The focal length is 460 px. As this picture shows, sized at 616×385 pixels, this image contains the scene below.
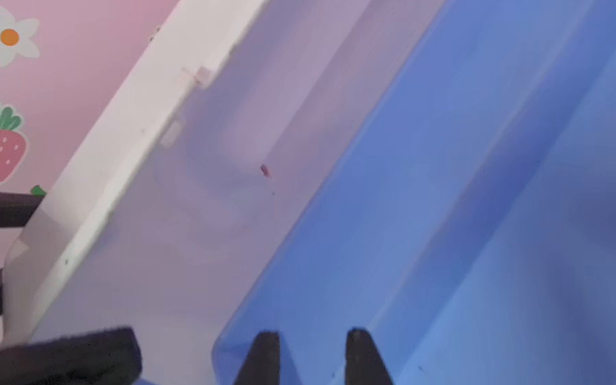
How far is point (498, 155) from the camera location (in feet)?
0.431

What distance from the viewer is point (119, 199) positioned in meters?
0.133

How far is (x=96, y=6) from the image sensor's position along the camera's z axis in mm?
547

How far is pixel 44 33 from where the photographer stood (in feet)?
1.744

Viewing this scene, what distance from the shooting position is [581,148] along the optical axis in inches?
5.10

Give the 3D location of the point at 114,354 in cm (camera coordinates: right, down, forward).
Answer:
(-5.0, 3.8, 13.1)

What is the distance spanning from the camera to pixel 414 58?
0.175 m

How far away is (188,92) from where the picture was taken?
0.127 metres

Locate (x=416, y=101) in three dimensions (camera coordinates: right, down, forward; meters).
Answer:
(0.043, -0.034, 0.180)

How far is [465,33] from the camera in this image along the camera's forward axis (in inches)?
6.78

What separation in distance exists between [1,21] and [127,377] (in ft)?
1.728

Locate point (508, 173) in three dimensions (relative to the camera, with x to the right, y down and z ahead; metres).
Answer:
(0.057, -0.006, 0.134)

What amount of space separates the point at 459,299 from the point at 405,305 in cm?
1.6

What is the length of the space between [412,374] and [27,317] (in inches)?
4.40

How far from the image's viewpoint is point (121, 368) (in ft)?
0.442

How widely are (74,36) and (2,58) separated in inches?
3.16
